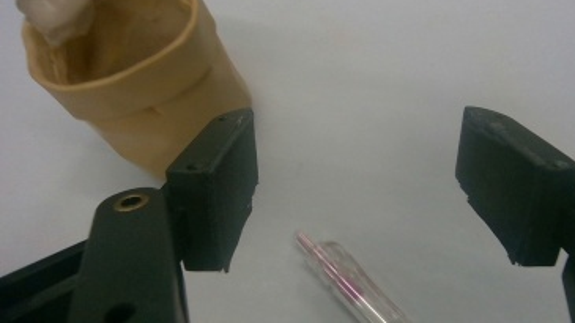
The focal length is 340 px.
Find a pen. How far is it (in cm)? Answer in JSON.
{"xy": [333, 263], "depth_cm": 15.0}
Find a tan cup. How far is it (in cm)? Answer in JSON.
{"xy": [142, 77], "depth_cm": 11.7}
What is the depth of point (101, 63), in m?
0.165
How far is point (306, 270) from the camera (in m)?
0.149
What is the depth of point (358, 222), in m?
0.159
